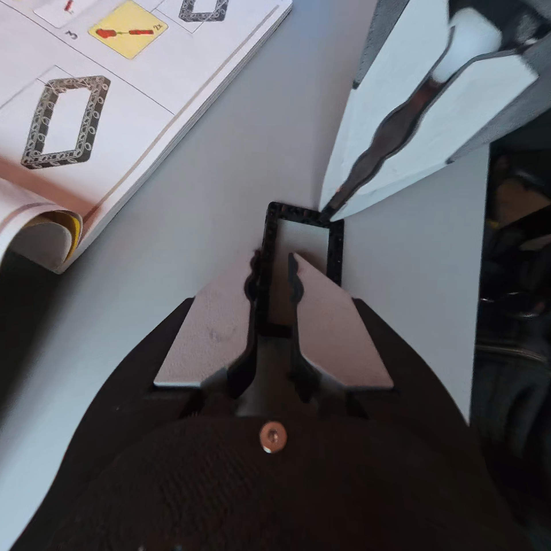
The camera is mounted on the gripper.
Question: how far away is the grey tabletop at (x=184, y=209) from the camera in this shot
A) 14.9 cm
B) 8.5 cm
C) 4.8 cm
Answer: A

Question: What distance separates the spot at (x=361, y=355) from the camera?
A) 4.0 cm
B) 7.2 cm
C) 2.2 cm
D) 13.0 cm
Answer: B

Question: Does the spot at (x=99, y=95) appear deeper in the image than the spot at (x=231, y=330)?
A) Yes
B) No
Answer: A

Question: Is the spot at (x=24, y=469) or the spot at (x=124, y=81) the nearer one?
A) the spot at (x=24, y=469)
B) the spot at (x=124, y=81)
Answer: A

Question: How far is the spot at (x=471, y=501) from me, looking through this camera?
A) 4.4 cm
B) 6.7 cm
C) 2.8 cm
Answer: A

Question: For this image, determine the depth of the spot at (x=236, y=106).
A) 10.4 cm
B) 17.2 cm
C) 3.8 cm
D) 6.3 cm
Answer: B

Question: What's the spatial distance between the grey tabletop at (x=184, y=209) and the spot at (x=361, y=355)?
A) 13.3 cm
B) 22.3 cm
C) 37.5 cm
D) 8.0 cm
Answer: A

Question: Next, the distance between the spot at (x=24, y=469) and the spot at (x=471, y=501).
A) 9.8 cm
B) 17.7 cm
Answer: B

